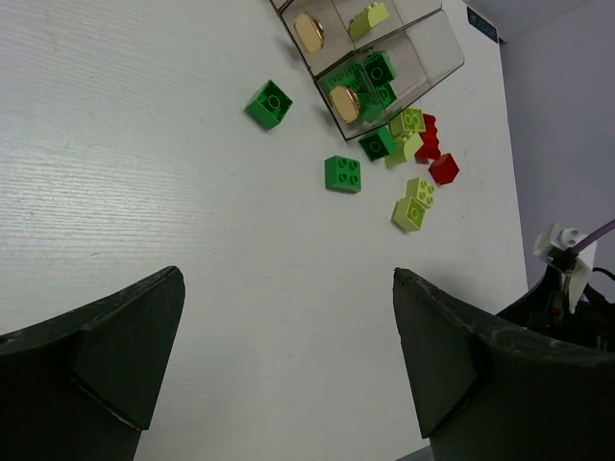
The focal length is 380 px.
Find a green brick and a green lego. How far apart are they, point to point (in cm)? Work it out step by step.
Green brick: pixel (379, 144), depth: about 44.3 cm
Green lego: pixel (270, 106), depth: about 35.8 cm
Offset across the image: about 12.2 cm
Depth offset = 44.3 - 35.8 = 8.5 cm
Total distance = sqrt(offset across the image^2 + depth offset^2) = sqrt(12.2^2 + 8.5^2) = 14.9 cm
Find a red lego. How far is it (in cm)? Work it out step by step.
Position in the image: (445, 170)
Edge pixels: (433, 177), (456, 163)
Span in the image = sqrt((456 - 433)^2 + (177 - 163)^2) = 27 px
Actual span: about 3.8 cm
Depth = focal length * actual span / span in the image = 380 * 3.8 / 27 = 53.5 cm
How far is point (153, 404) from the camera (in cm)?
12.1
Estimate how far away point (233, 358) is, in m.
0.327
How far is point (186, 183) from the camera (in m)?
0.323
